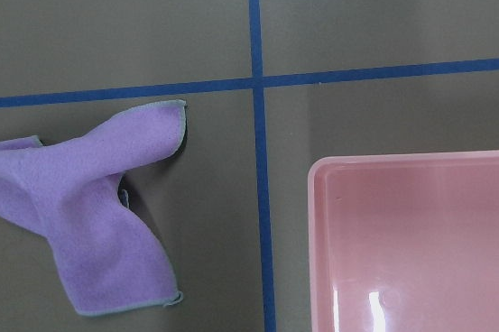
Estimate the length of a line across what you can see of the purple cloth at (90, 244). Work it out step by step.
Real span ~ 16.2 cm
Edge pixels: (90, 132), (90, 315)
Apparent span = 315 - 132 = 183 px
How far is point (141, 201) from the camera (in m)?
0.386
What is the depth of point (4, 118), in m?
0.405
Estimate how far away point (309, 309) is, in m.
0.363
